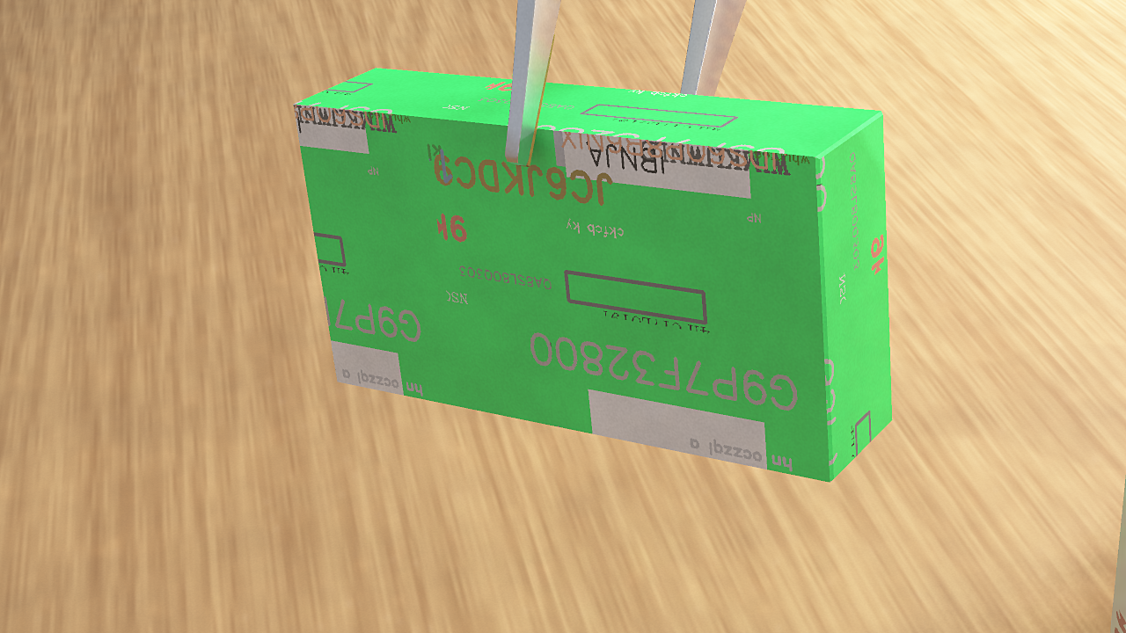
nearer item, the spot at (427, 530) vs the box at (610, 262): The box at (610, 262)
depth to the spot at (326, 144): 54.2 cm
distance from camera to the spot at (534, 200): 50.7 cm
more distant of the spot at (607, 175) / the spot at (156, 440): The spot at (156, 440)
